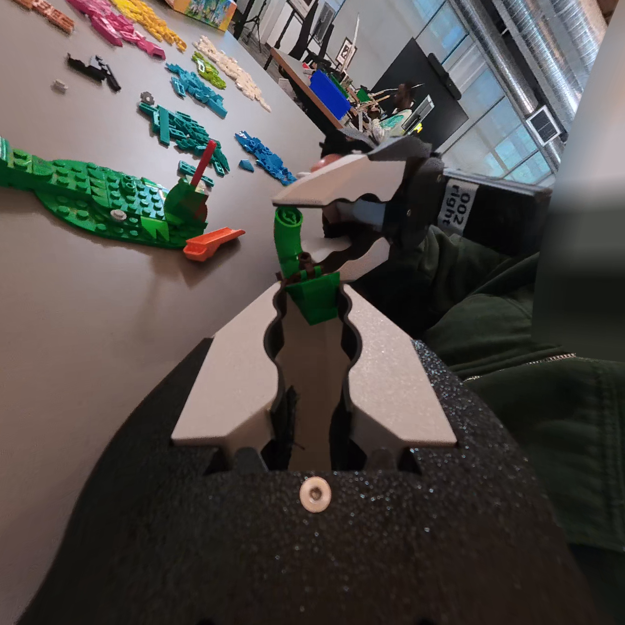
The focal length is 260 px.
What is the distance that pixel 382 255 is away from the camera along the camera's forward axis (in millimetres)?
214

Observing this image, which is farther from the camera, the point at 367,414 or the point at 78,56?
the point at 78,56

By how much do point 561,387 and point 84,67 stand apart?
0.463 m

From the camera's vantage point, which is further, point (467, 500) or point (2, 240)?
point (2, 240)

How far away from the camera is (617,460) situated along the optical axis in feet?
0.521

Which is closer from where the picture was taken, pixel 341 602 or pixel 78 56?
pixel 341 602

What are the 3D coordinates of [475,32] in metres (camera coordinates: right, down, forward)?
(2.743, -4.711, 4.415)

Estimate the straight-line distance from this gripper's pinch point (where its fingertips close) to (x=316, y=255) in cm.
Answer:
5.8

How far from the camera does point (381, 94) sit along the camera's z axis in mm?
4065

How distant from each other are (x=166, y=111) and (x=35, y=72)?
95 mm

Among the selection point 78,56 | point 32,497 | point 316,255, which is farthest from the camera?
point 78,56

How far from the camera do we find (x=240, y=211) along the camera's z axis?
0.273 metres

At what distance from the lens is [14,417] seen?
0.096 metres

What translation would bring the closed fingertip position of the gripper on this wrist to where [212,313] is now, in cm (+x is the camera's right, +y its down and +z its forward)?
(-6.9, 1.6, 2.8)

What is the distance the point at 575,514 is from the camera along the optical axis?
0.510 ft

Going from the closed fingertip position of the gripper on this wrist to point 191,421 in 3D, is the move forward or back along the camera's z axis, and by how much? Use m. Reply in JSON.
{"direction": "back", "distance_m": 0.086}

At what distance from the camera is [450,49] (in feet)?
15.635

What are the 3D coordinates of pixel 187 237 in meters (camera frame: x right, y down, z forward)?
(-0.094, -0.056, 0.196)

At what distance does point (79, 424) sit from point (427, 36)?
7.148m

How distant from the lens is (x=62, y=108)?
0.190 metres

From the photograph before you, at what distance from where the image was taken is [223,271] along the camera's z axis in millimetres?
209

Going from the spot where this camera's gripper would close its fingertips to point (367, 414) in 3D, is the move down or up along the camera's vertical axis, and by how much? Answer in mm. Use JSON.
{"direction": "down", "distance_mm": 42}

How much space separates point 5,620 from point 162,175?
256 mm

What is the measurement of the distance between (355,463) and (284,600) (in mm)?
165

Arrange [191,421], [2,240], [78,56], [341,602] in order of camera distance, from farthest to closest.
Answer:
1. [78,56]
2. [2,240]
3. [191,421]
4. [341,602]

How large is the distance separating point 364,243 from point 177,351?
14.8 cm

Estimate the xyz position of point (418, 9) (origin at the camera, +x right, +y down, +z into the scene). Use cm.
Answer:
(184.8, -526.1, 455.9)
